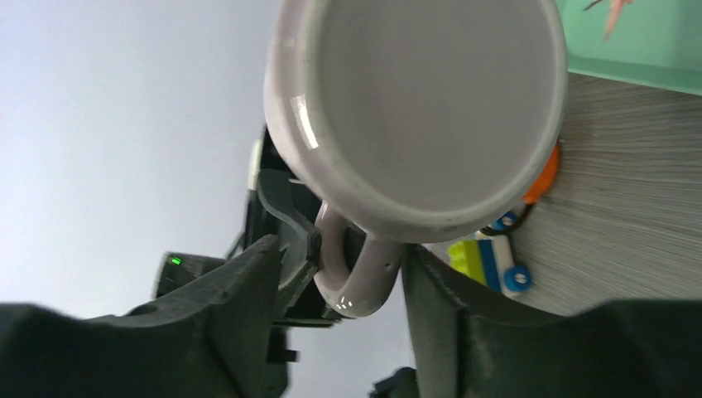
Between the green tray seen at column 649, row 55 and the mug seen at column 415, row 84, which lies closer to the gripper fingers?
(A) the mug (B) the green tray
A
